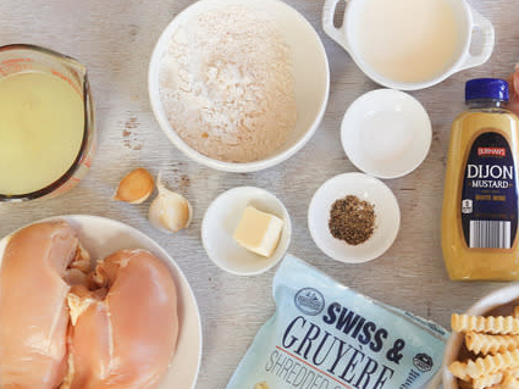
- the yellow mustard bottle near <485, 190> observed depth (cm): 61
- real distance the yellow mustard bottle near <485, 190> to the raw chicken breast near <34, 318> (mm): 401
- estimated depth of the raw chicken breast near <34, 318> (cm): 58
